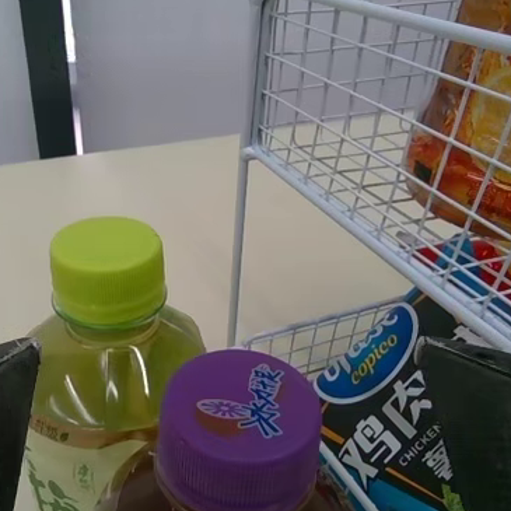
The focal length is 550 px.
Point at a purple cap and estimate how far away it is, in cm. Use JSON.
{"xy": [240, 413], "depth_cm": 9.6}
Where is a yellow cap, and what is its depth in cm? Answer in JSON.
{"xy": [108, 282], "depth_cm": 13.4}
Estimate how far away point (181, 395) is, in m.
0.10
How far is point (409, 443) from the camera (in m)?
0.19
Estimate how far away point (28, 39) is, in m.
0.64
